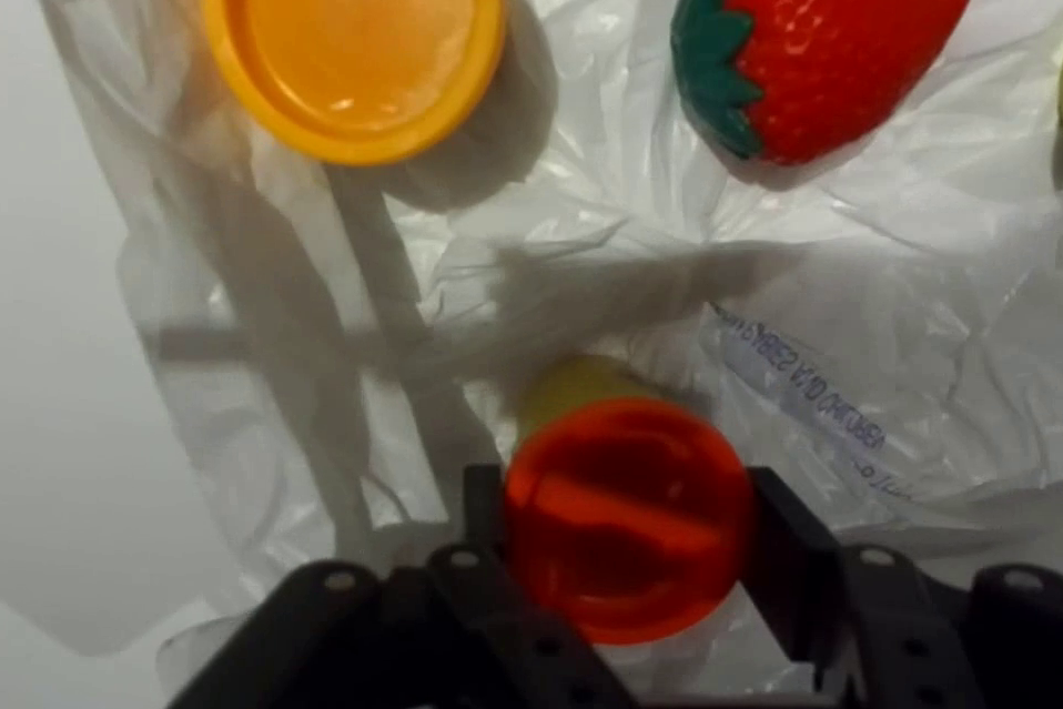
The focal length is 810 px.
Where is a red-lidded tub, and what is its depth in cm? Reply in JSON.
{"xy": [630, 556], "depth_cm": 15.4}
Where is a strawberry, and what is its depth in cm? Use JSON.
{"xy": [812, 79], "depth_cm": 13.8}
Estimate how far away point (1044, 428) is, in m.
0.186
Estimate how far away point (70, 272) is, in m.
0.222
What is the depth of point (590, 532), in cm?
15.4
